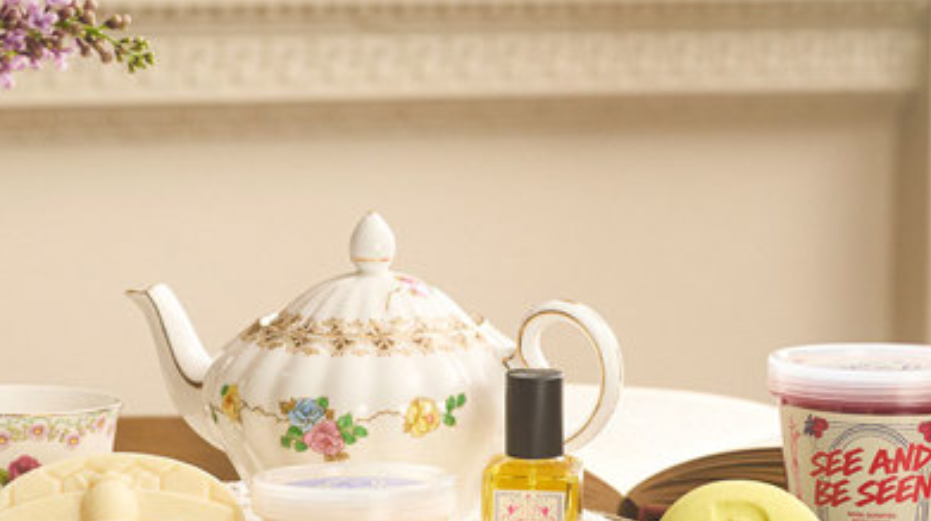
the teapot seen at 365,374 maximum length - 19 cm
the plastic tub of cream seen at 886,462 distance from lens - 120 cm
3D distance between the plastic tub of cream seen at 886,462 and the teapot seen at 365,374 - 21 cm
